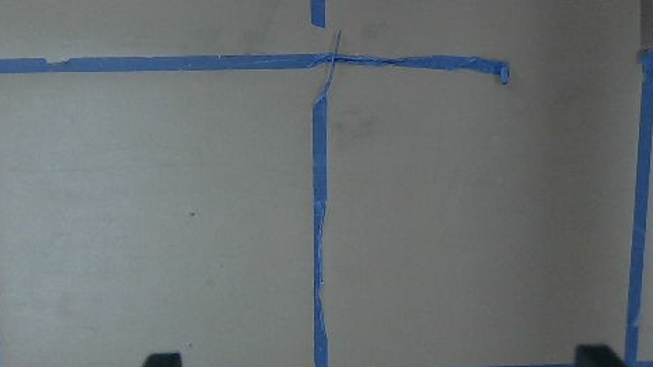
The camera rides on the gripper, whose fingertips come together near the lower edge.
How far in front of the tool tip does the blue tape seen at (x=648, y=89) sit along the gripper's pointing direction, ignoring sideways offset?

approximately 31.2 centimeters

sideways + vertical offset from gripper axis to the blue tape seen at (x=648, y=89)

right by 21.7 centimeters / up by 5.7 centimeters

